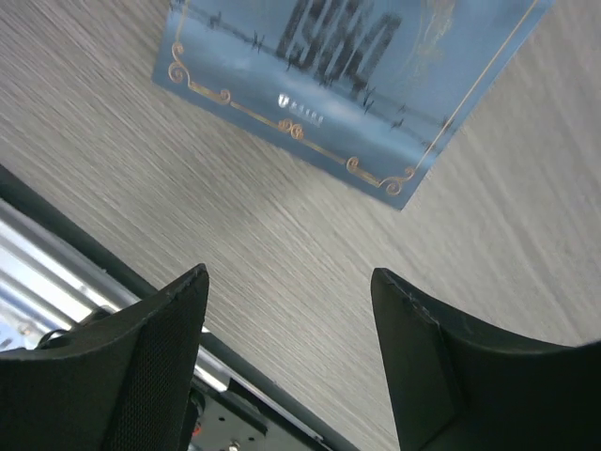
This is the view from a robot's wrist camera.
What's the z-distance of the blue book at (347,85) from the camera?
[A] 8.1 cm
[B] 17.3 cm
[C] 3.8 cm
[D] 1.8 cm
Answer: B
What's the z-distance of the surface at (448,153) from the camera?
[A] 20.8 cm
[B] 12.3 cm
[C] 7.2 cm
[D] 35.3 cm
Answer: A
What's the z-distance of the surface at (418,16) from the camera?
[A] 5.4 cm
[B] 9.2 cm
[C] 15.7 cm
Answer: C
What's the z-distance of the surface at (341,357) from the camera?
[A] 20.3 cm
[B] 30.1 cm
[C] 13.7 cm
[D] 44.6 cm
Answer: B
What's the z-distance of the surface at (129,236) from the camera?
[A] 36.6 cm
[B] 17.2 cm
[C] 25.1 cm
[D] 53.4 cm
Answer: C
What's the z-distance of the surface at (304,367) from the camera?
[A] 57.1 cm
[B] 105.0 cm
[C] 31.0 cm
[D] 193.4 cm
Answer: C
